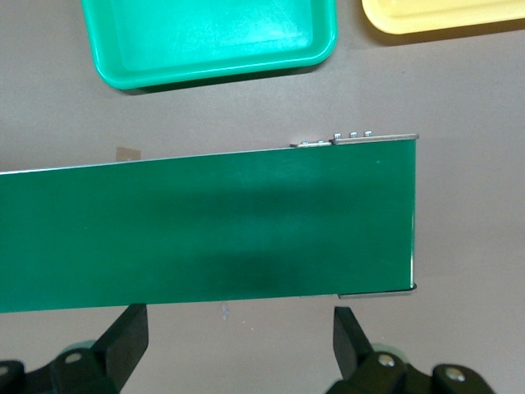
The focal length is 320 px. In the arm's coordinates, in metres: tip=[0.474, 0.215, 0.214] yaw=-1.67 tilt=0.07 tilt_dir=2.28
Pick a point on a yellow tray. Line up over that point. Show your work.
Yellow tray: pixel (396, 16)
Where the gripper would land: (259, 233)
Gap right in the picture ≈ 0.141 m
Gap up in the picture ≈ 0.217 m
Picture right, in the arm's axes = (cos(yaw), sin(yaw)) = (cos(-1.67), sin(-1.67)) = (-0.099, -0.995)
Picture up, in the arm's axes = (-sin(yaw), cos(yaw)) = (0.995, -0.099)
Move = gap right × picture right + gap up × picture up = 0.141 × (-0.099, -0.995) + 0.217 × (0.995, -0.099) = (0.202, -0.162) m
New position = tip + move = (0.474, 0.215) + (0.202, -0.162) = (0.676, 0.053) m
Length of the move = √(0.202² + (-0.162)²) = 0.259 m
Lined up before moving (within 0.02 m)? 0.259 ≥ 0.02, so no
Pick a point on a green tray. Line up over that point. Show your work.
Green tray: pixel (159, 41)
Where the gripper would land: (259, 233)
Gap right in the picture ≈ -0.110 m
Gap up in the picture ≈ 0.199 m
Picture right, in the arm's axes = (cos(yaw), sin(yaw)) = (cos(-1.67), sin(-1.67)) = (-0.099, -0.995)
Picture up, in the arm's axes = (-sin(yaw), cos(yaw)) = (0.995, -0.099)
Move = gap right × picture right + gap up × picture up = -0.110 × (-0.099, -0.995) + 0.199 × (0.995, -0.099) = (0.209, 0.090) m
New position = tip + move = (0.474, 0.215) + (0.209, 0.090) = (0.683, 0.305) m
Length of the move = √(0.209² + 0.090²) = 0.228 m
Lined up before moving (within 0.02 m)? 0.228 ≥ 0.02, so no
